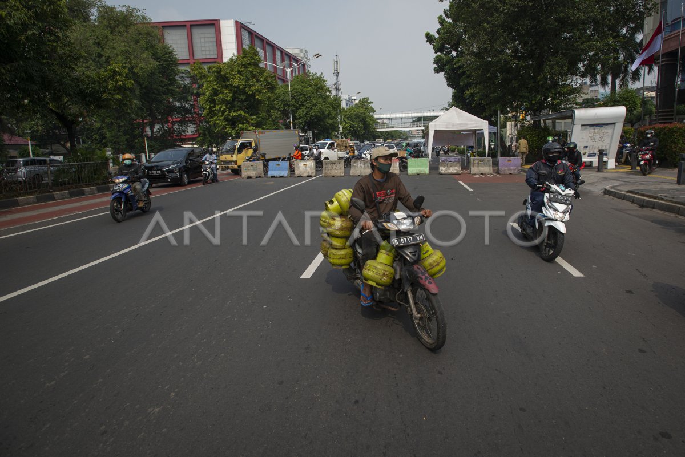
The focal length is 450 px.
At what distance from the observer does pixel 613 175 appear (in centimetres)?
1720

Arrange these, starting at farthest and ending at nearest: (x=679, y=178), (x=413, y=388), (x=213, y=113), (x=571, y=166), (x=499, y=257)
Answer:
(x=213, y=113) → (x=679, y=178) → (x=571, y=166) → (x=499, y=257) → (x=413, y=388)

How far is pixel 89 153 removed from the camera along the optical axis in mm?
20375

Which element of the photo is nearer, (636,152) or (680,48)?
(636,152)

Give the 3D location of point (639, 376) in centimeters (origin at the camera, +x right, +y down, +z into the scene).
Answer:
(216, 107, 325)

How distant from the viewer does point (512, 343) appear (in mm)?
3834

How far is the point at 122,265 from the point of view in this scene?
6.75m

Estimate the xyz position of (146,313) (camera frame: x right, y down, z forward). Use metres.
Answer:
(-2.08, 0.90, 4.76)

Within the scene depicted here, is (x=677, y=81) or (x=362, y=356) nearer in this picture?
(x=362, y=356)

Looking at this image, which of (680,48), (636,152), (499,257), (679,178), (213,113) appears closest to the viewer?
(499,257)

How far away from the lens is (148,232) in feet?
30.6

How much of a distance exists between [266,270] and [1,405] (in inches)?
136

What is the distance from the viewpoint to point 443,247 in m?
7.38

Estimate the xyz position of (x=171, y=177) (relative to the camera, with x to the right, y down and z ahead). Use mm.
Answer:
(-7596, -2257, 19891)

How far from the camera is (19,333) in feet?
14.3

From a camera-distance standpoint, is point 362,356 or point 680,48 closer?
point 362,356

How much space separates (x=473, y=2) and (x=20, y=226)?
2307 cm

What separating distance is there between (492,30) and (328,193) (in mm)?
14659

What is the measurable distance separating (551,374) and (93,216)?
39.6ft

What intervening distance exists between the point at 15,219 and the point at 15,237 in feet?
11.4

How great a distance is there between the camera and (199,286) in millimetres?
5605

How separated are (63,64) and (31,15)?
179 inches

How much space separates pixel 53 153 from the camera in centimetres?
5403
